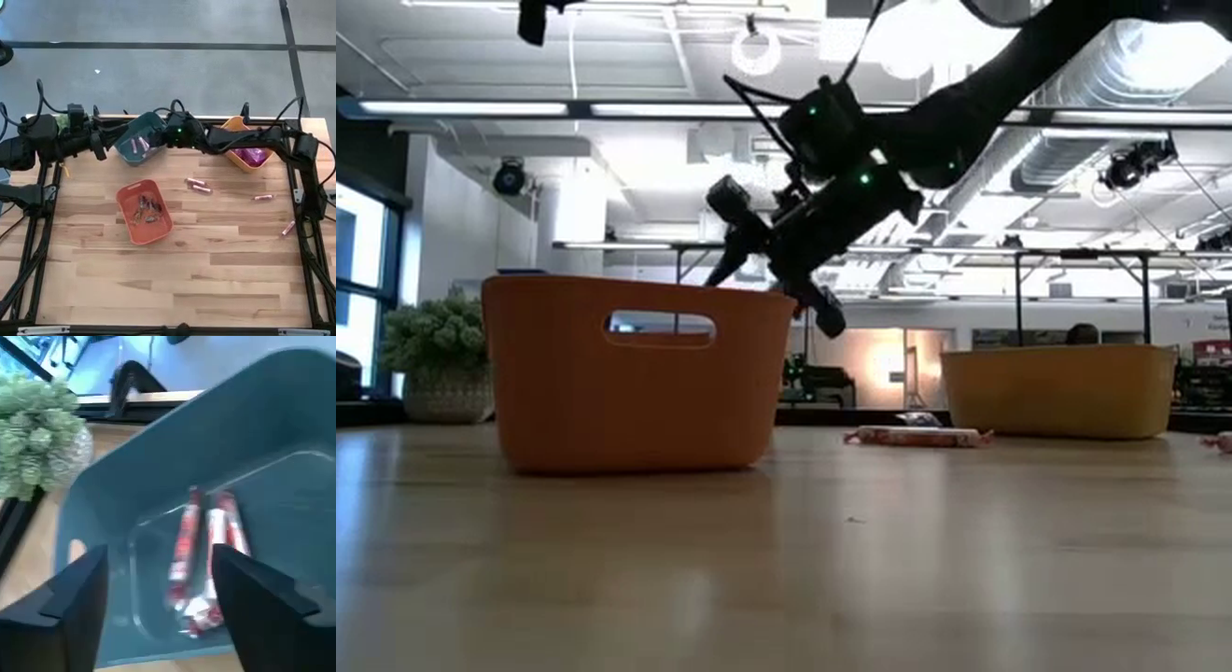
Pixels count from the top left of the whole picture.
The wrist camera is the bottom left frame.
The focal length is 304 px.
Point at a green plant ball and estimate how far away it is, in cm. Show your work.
Pixel: (23, 448)
Endpoints: (4, 375), (47, 491)
Apparent size = sqrt((47 - 4)**2 + (491 - 375)**2) = 124 px
Actual size ~ 13.0 cm
Depth = focal length * actual size / apparent size = 304 * 13.0 / 124 = 31.9 cm
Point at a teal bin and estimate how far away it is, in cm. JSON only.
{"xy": [279, 421], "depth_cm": 20.0}
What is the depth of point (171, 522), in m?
0.265
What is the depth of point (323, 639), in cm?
5.3
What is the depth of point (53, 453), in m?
0.316
